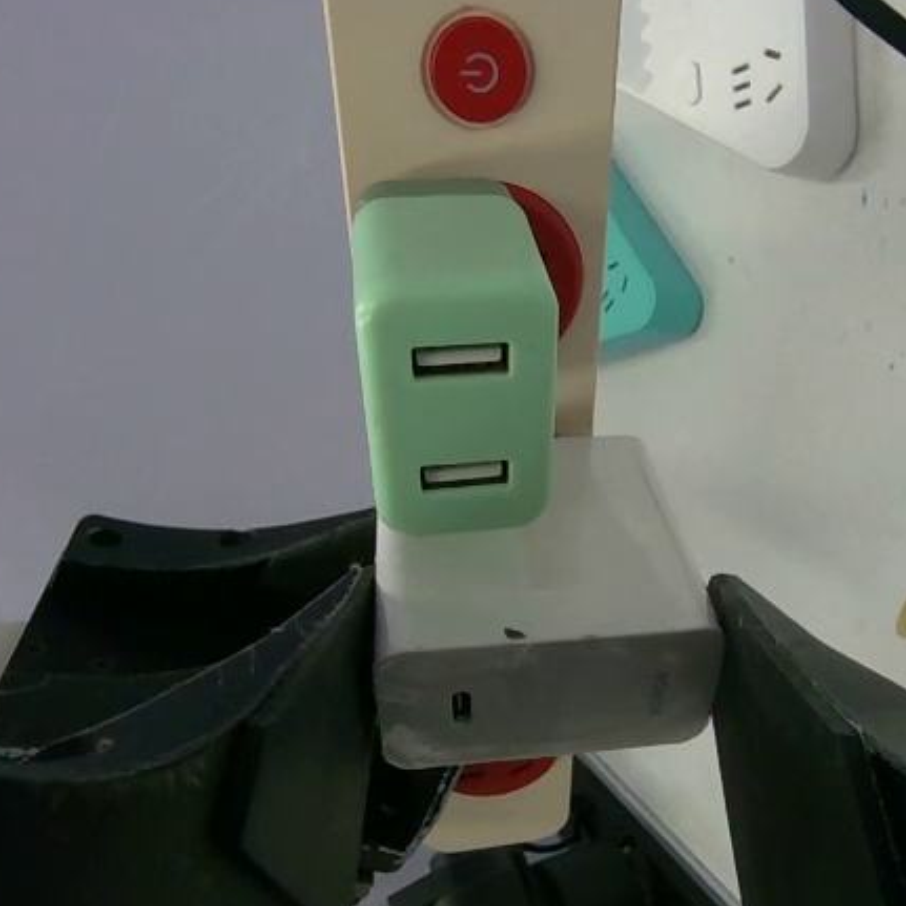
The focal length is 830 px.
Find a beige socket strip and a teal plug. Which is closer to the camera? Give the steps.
Beige socket strip: at (551, 148), depth ≈ 13.5 cm
Teal plug: at (453, 295), depth ≈ 10.8 cm
Comparison: 10.8 < 13.5
Closer to the camera: teal plug
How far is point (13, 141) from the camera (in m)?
0.494
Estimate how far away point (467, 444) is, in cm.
12.3
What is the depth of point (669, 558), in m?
0.136
